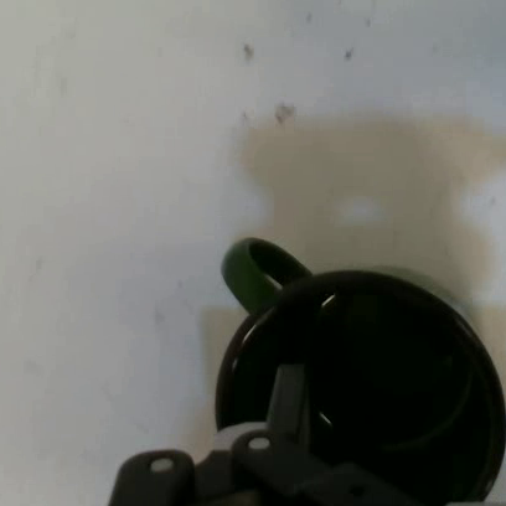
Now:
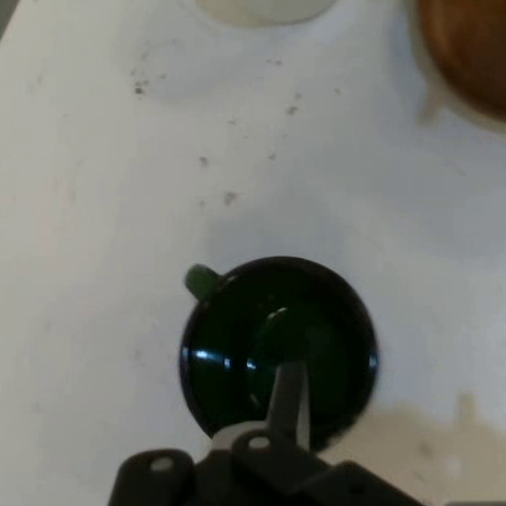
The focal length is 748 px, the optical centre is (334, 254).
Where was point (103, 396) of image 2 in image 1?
[113, 362]
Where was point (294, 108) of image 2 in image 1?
out of view
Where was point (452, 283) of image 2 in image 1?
out of view
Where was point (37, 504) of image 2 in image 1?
[37, 480]
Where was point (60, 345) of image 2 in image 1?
[56, 291]
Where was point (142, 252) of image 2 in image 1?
[160, 178]
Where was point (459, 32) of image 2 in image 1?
out of view
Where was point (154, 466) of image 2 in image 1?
on the gripper
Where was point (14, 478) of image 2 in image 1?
[7, 446]
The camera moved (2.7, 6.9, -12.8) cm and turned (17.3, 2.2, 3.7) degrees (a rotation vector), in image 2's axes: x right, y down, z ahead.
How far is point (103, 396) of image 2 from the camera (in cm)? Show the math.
Same point in image 1: (113, 362)
Lens distortion: small
With the camera's turn undone = (113, 362) rotated by (-17.3, -2.2, -3.7) degrees = (73, 632)
Parallax in y = 632 - 396 = 236 px
Pixels from centre = 632 - 254 = 378 px
Depth = (focal length · move down - pixels from centre · move ahead) / parallax = (748 · 6.9 - 378 · (-12.8)) / 236 = (5161.2 - (-4838.4)) / 236 = 9999.6 / 236 = 42.4 cm
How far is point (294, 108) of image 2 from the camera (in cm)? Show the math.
Same point in image 1: out of view, so can't triangulate
Depth ≈ 43.5 cm
